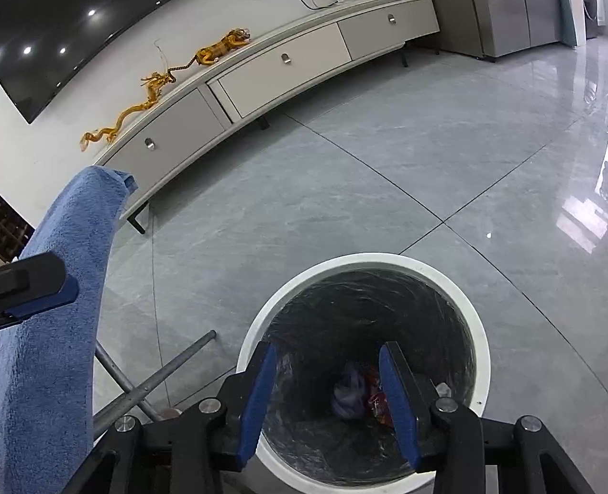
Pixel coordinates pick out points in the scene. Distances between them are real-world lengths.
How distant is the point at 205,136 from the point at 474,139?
983mm

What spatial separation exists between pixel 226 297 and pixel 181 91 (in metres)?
0.811

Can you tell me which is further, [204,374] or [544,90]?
[544,90]

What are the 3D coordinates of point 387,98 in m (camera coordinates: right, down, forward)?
(0.328, -0.619, 1.072)

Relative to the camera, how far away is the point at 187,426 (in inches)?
2.44

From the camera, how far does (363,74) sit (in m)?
1.329

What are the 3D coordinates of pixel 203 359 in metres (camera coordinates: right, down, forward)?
(-0.248, 0.265, 0.648)

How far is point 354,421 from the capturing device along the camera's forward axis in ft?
1.152

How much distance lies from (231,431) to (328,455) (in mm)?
244

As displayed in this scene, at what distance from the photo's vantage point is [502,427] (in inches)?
2.18

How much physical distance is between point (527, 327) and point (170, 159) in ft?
4.185

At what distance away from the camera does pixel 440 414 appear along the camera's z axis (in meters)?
0.064

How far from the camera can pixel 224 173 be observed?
1.188 metres

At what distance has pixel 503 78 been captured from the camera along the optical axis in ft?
2.975

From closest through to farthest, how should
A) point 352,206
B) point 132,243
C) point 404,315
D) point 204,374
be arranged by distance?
point 404,315 < point 204,374 < point 352,206 < point 132,243

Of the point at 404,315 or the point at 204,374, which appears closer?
the point at 404,315

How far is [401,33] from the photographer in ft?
3.587

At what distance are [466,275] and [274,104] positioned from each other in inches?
40.14

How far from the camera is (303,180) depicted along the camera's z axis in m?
0.914

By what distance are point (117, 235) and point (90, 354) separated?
1441 mm

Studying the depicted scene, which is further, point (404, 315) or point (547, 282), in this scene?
point (547, 282)

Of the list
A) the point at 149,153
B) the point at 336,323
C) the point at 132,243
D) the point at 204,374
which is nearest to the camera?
the point at 336,323

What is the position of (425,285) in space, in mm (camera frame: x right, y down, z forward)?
(120, 37, 274)
